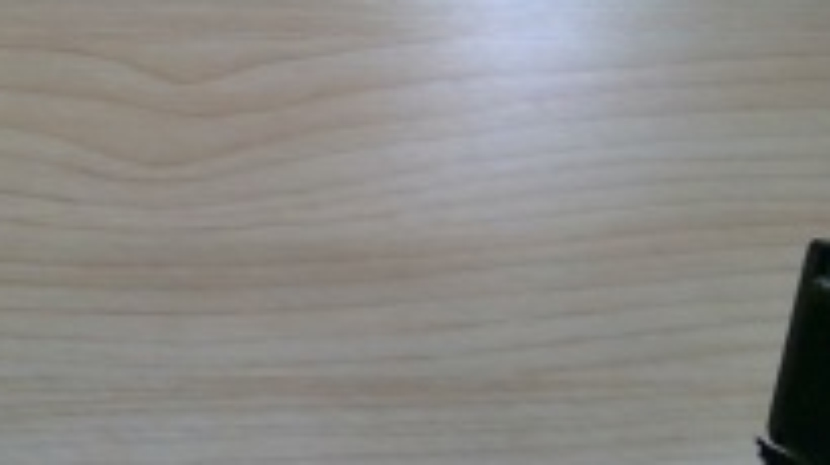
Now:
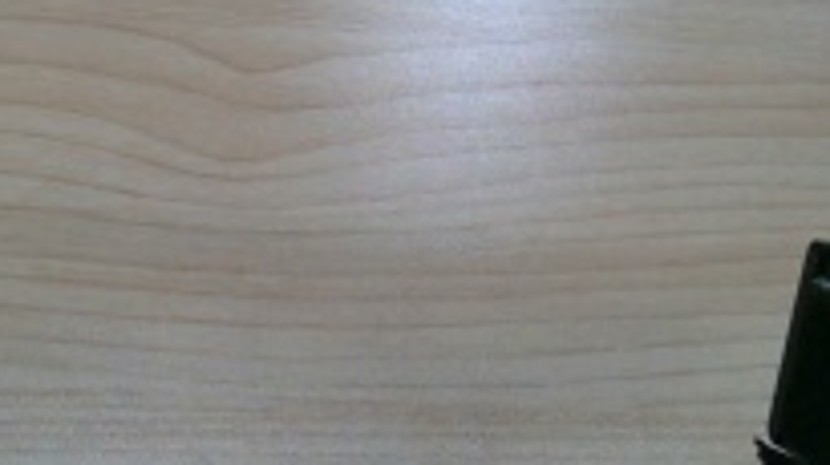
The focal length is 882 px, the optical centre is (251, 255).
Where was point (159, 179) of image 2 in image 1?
[92, 187]
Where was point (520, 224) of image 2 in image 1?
[428, 210]
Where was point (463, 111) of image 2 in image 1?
[383, 107]
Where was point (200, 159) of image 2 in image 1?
[131, 166]
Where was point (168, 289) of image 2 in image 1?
[92, 285]
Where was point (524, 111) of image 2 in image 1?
[443, 104]
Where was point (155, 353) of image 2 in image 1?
[76, 343]
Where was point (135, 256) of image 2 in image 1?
[64, 257]
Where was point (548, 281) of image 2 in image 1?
[451, 262]
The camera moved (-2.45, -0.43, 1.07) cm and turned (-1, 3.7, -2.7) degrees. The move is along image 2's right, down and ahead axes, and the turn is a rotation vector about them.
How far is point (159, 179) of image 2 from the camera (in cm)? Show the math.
Match in image 1: (92, 187)
Lens distortion: small
Corrected for the turn = (92, 187) rotated by (1, -3.7, 2.7) degrees = (36, 162)
Disparity in x = 36 - 159 = -123 px
Pixels from centre = 36 - 251 = -215 px
Depth = (focal length * move right - pixels from centre * move ahead) / disparity = (882 * (-2.45) - (-215) * 1.07) / (-123) = (-2160.9 - (-230.05)) / (-123) = -1930.85 / (-123) = 15.7 cm
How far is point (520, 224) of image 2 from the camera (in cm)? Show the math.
Match in image 1: (428, 210)
Lens distortion: small
Corrected for the turn = (428, 210) rotated by (1, -3.7, 2.7) degrees = (372, 202)
Disparity in x = 372 - 520 = -148 px
Pixels from centre = 372 - 251 = 121 px
Depth = (focal length * move right - pixels from centre * move ahead) / disparity = (882 * (-2.45) - 121 * 1.07) / (-148) = (-2160.9 - 129.47) / (-148) = -2290.37 / (-148) = 15.5 cm
